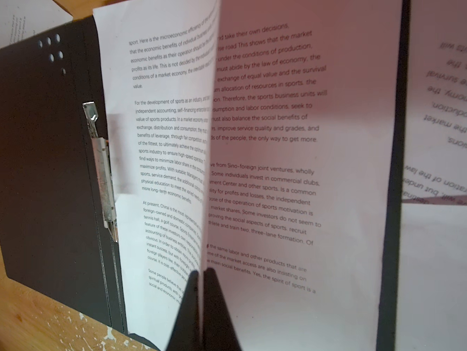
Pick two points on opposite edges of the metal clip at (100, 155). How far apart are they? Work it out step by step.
Physical size ≈ 13.2 cm
Opposite edges: (91, 101), (116, 242)
Apparent size = √((116 − 91)² + (242 − 101)²) = 143 px
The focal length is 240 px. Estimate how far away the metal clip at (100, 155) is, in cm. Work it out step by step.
Depth = focal length × physical size ÷ apparent size = 240 × 13.2 ÷ 143 = 22.2 cm
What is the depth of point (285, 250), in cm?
16.3
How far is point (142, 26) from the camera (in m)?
0.19
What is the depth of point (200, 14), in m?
0.16
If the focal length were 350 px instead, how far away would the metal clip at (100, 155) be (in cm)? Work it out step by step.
Depth = focal length × physical size ÷ apparent size = 350 × 13.2 ÷ 143 = 32.3 cm
